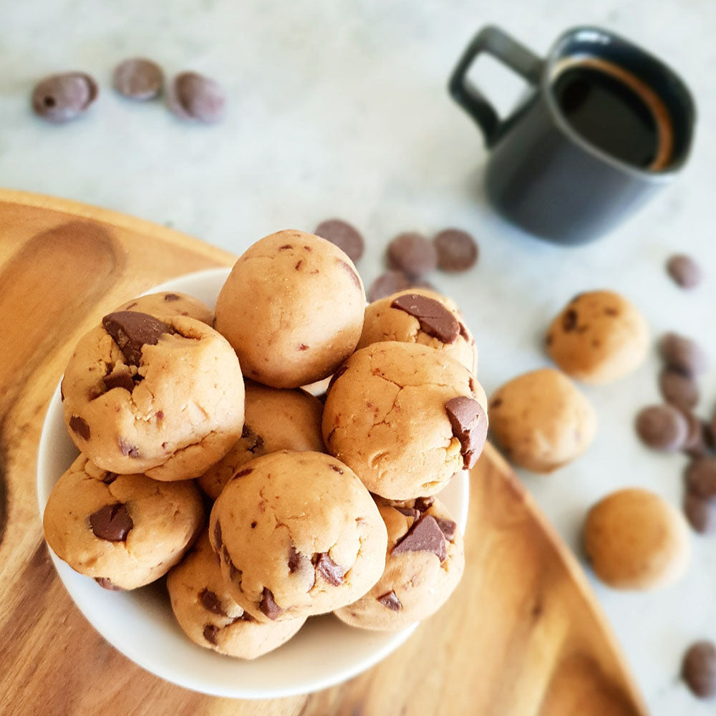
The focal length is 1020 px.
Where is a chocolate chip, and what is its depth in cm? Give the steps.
Location: (467, 427)
Edge pixels: (461, 395), (474, 464)
Span in pixels = √((474 − 461)² + (464 − 395)²) = 70 px
Physical span ≈ 1.6 cm
Distance from the camera = focal length × physical span ÷ span in pixels = 1020 × 1.6 ÷ 70 = 23.3 cm
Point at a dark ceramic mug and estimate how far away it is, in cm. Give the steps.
Location: (578, 130)
Edge pixels: (483, 132), (692, 130)
Span in pixels = √((692 − 483)² + (132 − 130)²) = 209 px
Physical span ≈ 8.7 cm
Distance from the camera = focal length × physical span ÷ span in pixels = 1020 × 8.7 ÷ 209 = 42.5 cm
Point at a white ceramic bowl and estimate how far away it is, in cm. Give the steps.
Location: (155, 616)
Edge pixels: (41, 444), (323, 687)
Span in pixels = √((323 − 41)² + (687 − 444)²) = 372 px
Physical span ≈ 9.1 cm
Distance from the camera = focal length × physical span ÷ span in pixels = 1020 × 9.1 ÷ 372 = 25.0 cm
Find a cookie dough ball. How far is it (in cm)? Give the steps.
Location: (153, 395)
Edge pixels: (63, 379), (242, 411)
Span in pixels = √((242 − 63)² + (411 − 379)²) = 182 px
Physical span ≈ 4.2 cm
Distance from the camera = focal length × physical span ÷ span in pixels = 1020 × 4.2 ÷ 182 = 23.5 cm
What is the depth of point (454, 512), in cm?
27.1
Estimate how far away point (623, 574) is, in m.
0.40
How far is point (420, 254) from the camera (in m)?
0.44
